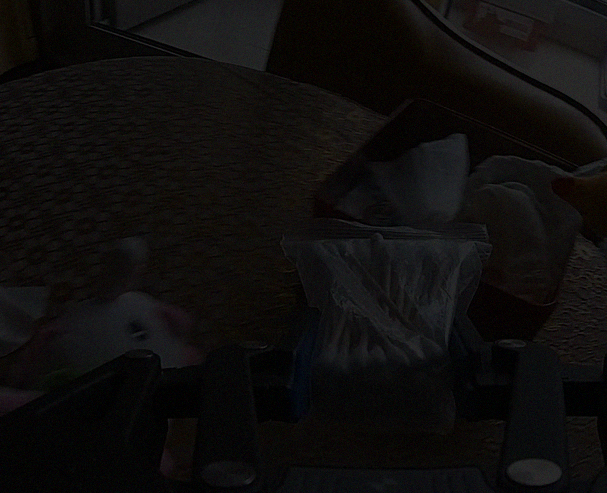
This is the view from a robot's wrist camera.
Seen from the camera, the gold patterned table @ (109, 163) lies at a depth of 438 mm.
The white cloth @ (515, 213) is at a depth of 338 mm.
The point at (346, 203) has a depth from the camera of 405 mm.
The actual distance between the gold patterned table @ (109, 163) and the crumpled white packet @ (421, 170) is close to 269 mm.
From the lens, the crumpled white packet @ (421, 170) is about 371 mm away.
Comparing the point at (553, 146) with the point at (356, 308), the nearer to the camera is the point at (356, 308).
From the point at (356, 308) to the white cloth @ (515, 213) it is 240 mm.
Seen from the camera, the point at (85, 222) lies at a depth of 389 mm.
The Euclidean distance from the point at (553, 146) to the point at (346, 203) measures 422 mm.
